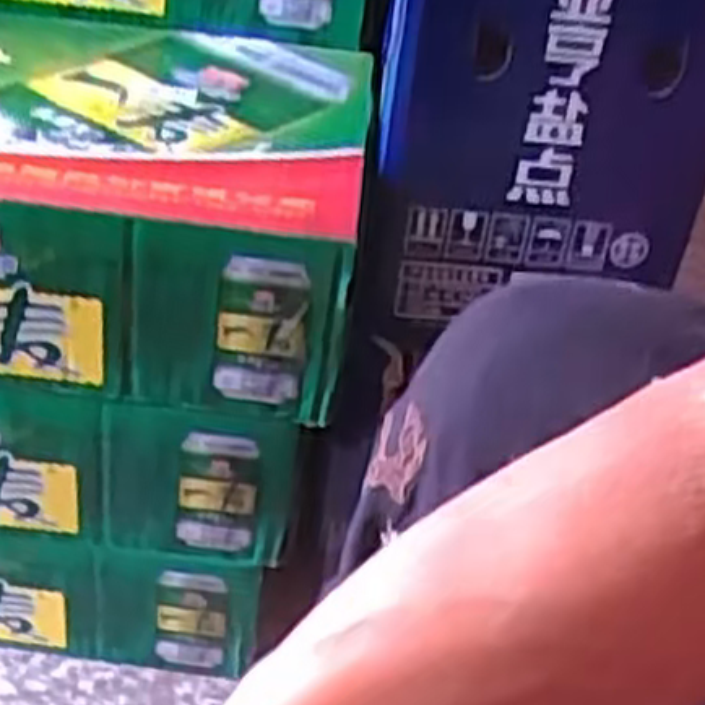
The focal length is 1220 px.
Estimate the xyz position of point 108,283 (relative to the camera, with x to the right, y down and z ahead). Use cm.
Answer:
(-13.8, -3.8, 68.7)

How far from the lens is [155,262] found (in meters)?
0.68

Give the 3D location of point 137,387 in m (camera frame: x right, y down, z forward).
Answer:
(-0.129, 0.021, 0.722)

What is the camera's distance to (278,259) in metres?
0.67

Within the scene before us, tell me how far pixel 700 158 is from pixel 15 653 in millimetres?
566

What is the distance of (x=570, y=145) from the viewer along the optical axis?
0.75 meters

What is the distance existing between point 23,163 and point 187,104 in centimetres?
13.4

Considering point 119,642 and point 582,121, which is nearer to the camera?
point 582,121

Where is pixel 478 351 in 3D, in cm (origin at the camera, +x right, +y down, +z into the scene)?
(3.9, 0.1, 38.6)

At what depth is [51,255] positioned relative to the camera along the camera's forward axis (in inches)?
26.76

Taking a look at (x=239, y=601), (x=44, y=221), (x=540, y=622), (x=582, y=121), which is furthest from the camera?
(x=239, y=601)

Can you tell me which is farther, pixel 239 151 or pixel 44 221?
pixel 239 151

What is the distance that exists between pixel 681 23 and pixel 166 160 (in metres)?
0.30

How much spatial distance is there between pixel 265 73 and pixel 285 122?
0.07 meters

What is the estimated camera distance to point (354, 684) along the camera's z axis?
9.86 inches

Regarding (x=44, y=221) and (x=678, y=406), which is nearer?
(x=678, y=406)

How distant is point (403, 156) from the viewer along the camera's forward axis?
861 mm

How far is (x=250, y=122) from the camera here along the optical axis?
79.6 cm

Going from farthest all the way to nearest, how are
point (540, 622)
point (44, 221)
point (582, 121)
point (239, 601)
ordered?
point (239, 601)
point (582, 121)
point (44, 221)
point (540, 622)

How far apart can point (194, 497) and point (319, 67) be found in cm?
32.1

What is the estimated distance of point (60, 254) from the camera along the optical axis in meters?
0.68

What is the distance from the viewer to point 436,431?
1.250ft

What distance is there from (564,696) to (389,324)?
545mm
